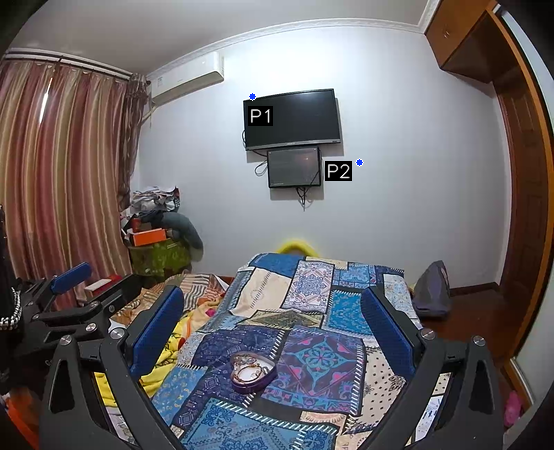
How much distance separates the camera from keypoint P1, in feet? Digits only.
5.1
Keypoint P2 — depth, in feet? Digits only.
4.7
